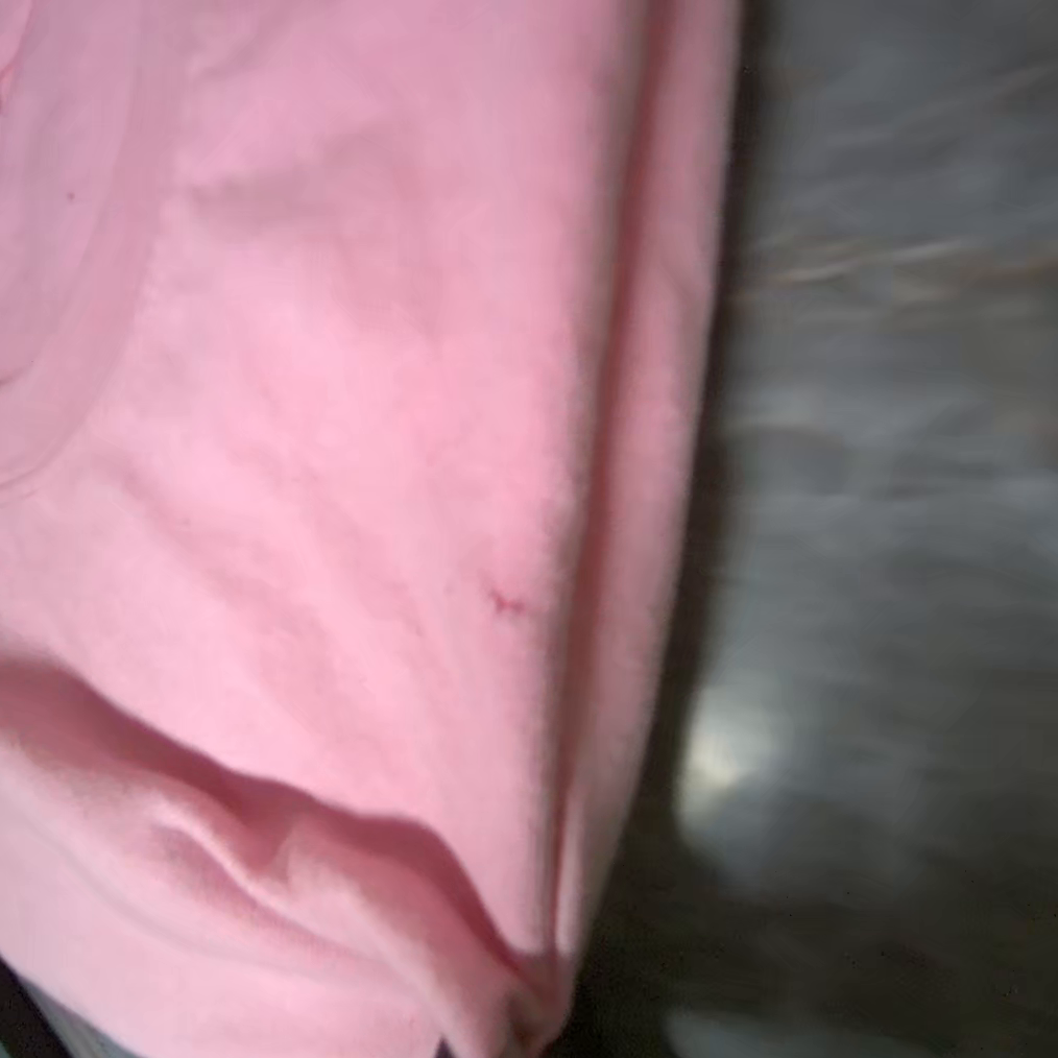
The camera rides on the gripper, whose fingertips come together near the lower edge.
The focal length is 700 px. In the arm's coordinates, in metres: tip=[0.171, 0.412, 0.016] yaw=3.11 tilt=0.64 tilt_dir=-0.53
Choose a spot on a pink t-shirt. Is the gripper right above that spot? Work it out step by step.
Pink t-shirt: pixel (223, 376)
Where the gripper would land: (524, 1008)
Gap right in the image ≈ -0.035 m
Gap up in the image ≈ 0.078 m
Image right, in the arm's axes = (cos(yaw), sin(yaw)) = (cos(3.11), sin(3.11)) = (-1.000, 0.032)
Image up, in the arm's axes = (-sin(yaw), cos(yaw)) = (-0.032, -1.000)
Move = gap right · image right + gap up · image up = -0.035 · (-1.000, 0.032) + 0.078 · (-0.032, -1.000) = (0.033, -0.079) m
New position = tip + move = (0.171, 0.412) + (0.033, -0.079) = (0.204, 0.333) m
Length of the move = √(0.033² + (-0.079)²) = 0.086 m
Lined up (within 0.02 m)? 0.086 ≥ 0.02, so no
